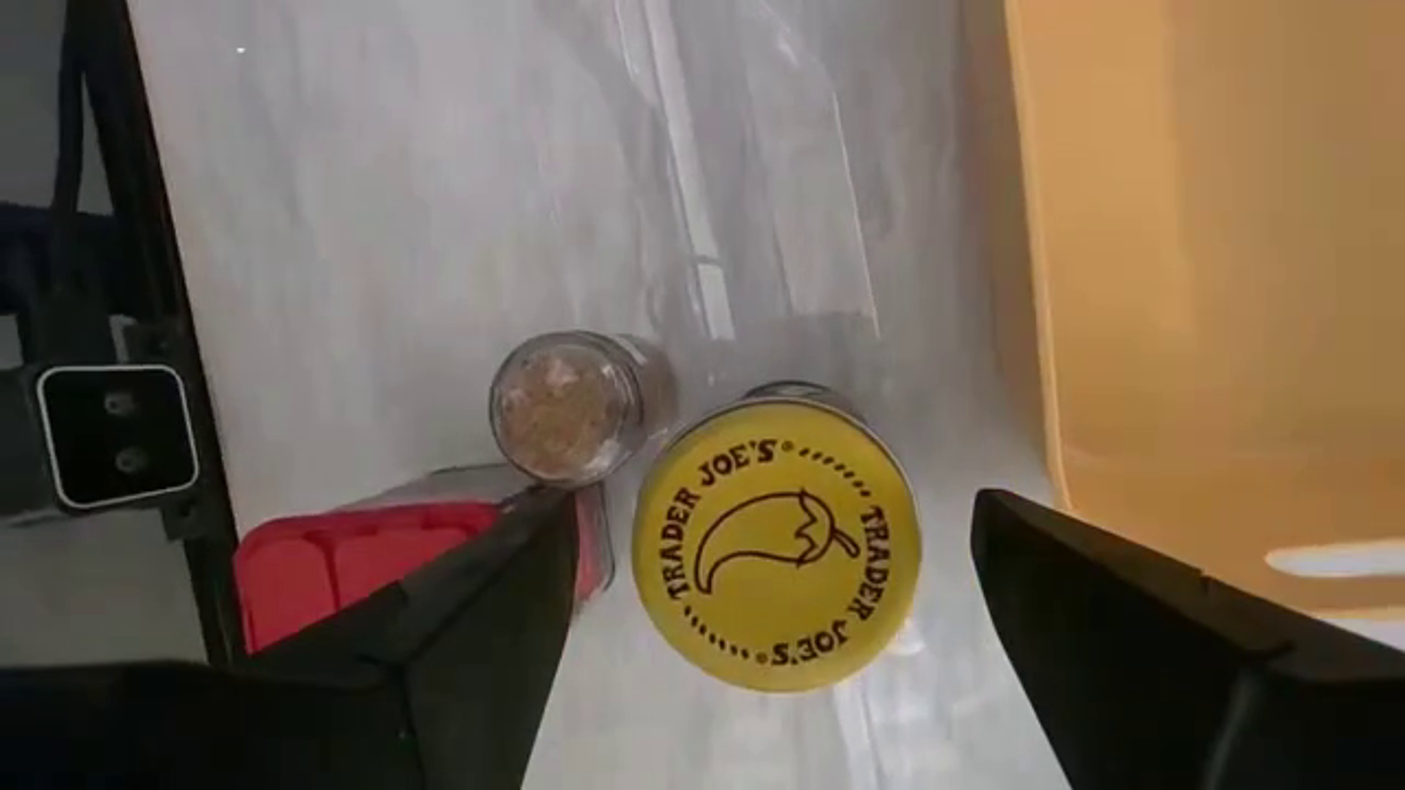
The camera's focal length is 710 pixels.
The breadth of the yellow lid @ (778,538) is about 4.6 cm.
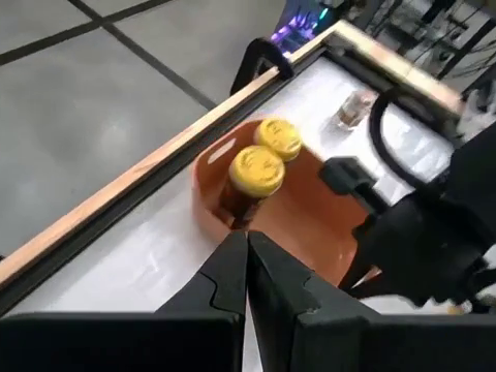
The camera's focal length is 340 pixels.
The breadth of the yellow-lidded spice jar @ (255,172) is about 4.3 cm.
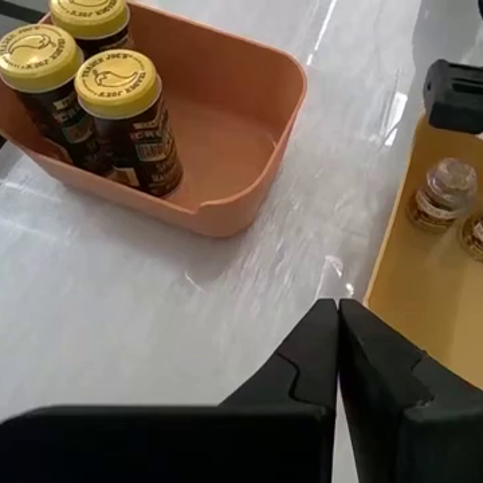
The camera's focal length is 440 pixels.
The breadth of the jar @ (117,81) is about 4.7 cm.
